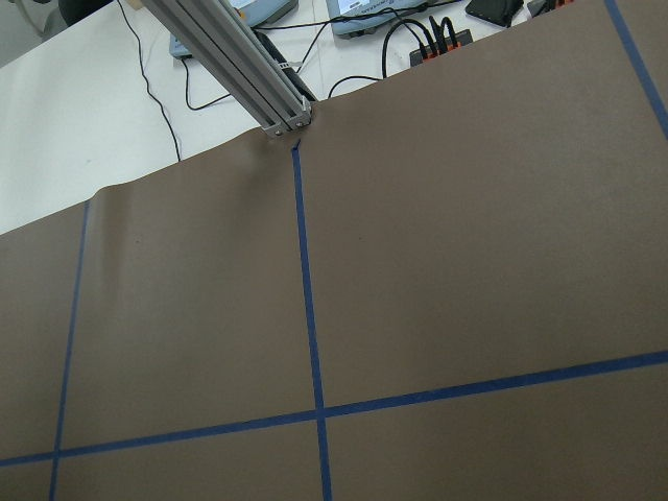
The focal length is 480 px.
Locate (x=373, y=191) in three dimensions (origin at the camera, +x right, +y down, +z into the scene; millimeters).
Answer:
(45, -69, 576)

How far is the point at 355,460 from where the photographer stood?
1.570ft

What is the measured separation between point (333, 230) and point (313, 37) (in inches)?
17.91

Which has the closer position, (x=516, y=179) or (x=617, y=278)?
(x=617, y=278)

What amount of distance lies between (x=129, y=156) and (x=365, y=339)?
704 millimetres

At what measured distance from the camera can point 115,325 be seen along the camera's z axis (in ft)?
2.245

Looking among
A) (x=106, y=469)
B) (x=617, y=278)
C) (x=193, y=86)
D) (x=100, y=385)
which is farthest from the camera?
(x=193, y=86)

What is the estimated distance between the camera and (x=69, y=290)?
0.752m

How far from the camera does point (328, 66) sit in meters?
0.823

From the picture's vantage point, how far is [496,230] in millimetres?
497

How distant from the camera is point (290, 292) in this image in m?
0.578

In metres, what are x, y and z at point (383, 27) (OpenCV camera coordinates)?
(0.079, -0.364, 0.793)

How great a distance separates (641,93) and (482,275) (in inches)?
9.48

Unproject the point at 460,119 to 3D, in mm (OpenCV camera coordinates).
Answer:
(145, -150, 559)

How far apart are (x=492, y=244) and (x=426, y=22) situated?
0.444 metres

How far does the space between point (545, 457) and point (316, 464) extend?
0.219 metres

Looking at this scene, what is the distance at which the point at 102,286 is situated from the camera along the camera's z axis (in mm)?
722

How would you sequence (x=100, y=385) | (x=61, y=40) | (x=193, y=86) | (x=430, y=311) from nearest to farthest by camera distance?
(x=430, y=311)
(x=100, y=385)
(x=193, y=86)
(x=61, y=40)

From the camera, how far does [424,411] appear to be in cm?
46.7

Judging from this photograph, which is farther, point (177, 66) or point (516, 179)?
point (177, 66)

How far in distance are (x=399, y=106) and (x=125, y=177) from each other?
2.012 feet

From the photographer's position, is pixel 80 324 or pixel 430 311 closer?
pixel 430 311

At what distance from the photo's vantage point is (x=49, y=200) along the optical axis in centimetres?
104.5
